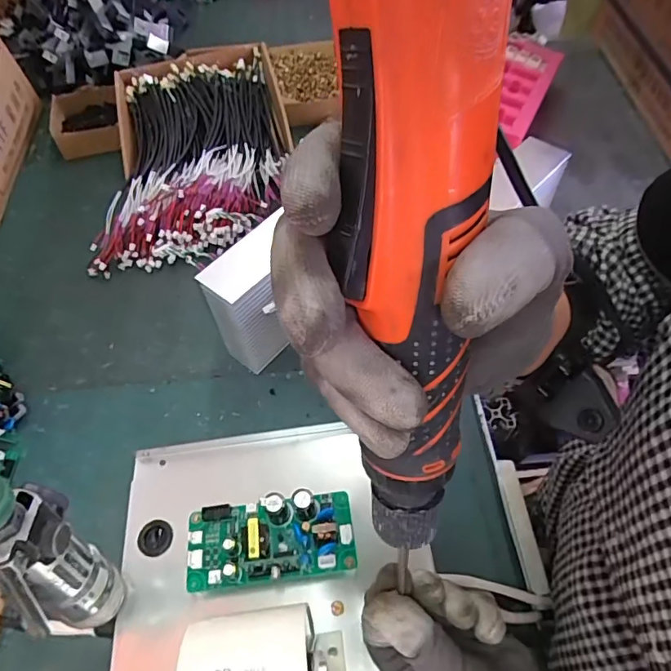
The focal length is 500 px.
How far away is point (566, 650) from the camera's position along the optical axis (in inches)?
15.57

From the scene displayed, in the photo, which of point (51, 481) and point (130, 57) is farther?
point (130, 57)

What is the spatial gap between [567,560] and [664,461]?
19.6 centimetres

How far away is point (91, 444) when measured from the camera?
588 mm

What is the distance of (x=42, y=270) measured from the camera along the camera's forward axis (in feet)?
2.486

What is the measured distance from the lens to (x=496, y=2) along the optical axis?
4.40 inches

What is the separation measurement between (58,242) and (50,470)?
1.295ft

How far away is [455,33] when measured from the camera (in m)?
0.110

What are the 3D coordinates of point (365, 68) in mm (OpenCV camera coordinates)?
(7, -62, 115)

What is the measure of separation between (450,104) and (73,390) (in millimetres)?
645

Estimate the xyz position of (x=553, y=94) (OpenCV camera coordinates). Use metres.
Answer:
(0.440, -0.486, 0.999)

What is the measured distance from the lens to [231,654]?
10.76 inches

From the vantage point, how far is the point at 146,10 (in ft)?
3.312

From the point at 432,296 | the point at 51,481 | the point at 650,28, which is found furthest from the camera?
the point at 650,28

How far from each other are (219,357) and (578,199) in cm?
62.2

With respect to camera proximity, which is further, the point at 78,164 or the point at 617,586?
the point at 78,164

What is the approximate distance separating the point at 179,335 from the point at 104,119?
0.537 m

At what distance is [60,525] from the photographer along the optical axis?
267 millimetres

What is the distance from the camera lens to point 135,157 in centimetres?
80.6

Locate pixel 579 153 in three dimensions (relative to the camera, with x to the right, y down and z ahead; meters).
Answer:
(0.426, -0.318, 0.868)

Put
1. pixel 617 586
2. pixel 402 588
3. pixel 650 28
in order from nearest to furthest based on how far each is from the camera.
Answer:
pixel 402 588 < pixel 617 586 < pixel 650 28
